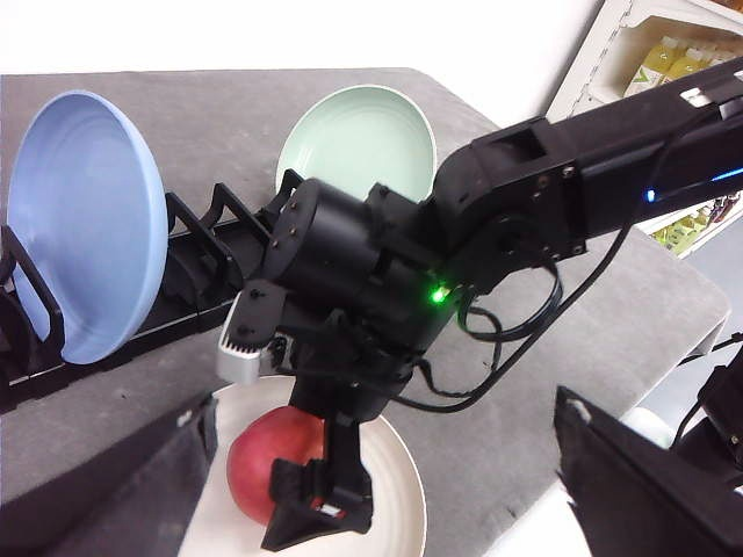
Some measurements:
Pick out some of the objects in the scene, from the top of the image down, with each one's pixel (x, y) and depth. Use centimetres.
1. white shelf: [622, 33]; 147.6 cm
2. yellow bottle: [659, 59]; 147.4 cm
3. light green plate: [355, 138]; 61.7 cm
4. blue plate: [86, 202]; 42.6 cm
5. black dish rack: [5, 272]; 42.3 cm
6. red apple: [289, 433]; 34.1 cm
7. white plate: [217, 528]; 36.8 cm

